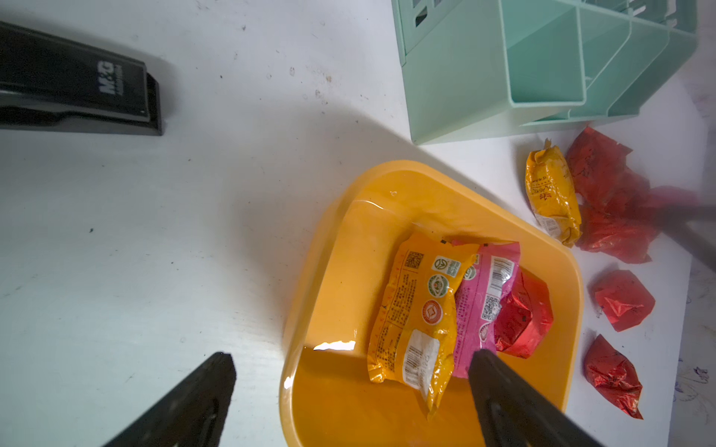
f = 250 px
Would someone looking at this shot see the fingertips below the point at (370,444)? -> No.
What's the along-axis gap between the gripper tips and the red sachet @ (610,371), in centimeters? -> 13.6 centimeters.
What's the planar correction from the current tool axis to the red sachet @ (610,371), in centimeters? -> 32.0 centimeters right, 21.1 centimeters down.
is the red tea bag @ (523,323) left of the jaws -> No.
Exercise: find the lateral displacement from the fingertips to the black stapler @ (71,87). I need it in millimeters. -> 120 millimeters left.
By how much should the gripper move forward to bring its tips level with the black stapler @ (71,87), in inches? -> 2.2 inches.
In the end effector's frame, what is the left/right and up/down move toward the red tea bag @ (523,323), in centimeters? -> 13.9 centimeters right, 7.5 centimeters down.
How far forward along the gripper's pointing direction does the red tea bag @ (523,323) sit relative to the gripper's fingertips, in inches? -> 3.3 inches.
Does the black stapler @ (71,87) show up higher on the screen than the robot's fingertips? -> Yes.
